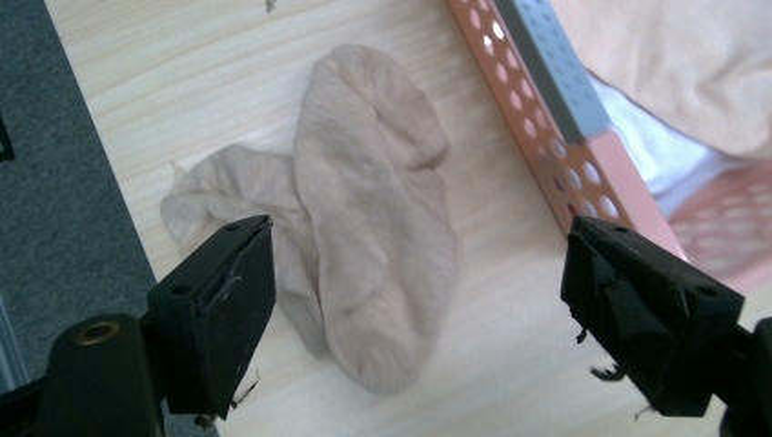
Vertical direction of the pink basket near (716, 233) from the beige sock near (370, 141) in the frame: down
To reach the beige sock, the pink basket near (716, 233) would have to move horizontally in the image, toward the left.
